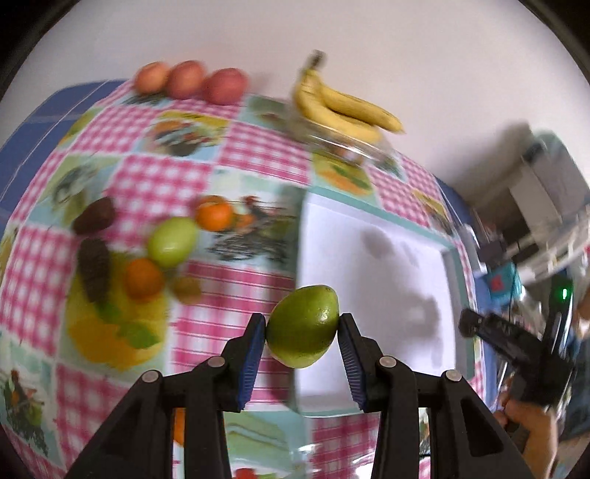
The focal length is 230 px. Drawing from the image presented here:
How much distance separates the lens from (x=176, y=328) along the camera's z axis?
16.1cm

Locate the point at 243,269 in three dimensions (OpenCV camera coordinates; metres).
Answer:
(-0.052, 0.010, 0.207)

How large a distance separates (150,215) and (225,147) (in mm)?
135

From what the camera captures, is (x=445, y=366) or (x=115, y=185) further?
(x=445, y=366)

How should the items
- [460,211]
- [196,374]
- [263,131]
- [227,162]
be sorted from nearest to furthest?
1. [196,374]
2. [227,162]
3. [263,131]
4. [460,211]

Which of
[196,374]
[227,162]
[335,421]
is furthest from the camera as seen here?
[227,162]

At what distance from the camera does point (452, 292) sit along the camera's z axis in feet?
1.03

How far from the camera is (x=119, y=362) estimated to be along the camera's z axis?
4.97 inches

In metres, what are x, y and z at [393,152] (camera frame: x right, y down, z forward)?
(0.222, -0.250, 0.457)

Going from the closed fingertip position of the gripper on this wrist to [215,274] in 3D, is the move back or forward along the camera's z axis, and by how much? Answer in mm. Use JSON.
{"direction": "forward", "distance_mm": 64}

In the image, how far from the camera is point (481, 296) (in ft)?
1.22

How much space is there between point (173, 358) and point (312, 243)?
0.18 m

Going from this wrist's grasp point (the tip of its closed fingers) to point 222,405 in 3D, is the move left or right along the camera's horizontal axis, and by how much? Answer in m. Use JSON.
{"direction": "left", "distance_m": 0.026}

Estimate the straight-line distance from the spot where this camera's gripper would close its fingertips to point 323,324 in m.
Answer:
0.03

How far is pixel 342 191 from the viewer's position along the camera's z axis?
0.30 metres

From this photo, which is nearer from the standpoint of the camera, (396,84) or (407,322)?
(407,322)

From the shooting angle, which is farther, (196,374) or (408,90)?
(408,90)

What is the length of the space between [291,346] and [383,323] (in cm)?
16.4

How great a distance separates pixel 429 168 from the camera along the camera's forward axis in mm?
515

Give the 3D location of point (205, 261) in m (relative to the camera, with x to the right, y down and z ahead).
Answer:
(-0.086, 0.002, 0.196)

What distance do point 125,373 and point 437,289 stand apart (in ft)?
1.30

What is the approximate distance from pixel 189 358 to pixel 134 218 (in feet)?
0.48

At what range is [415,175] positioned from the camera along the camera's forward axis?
0.45 meters

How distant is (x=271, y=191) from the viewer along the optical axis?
25.7cm

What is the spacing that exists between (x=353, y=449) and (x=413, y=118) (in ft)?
1.97

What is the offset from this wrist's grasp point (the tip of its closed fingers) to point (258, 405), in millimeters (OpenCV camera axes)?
(-33, 87, 28)

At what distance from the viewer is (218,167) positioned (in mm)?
242
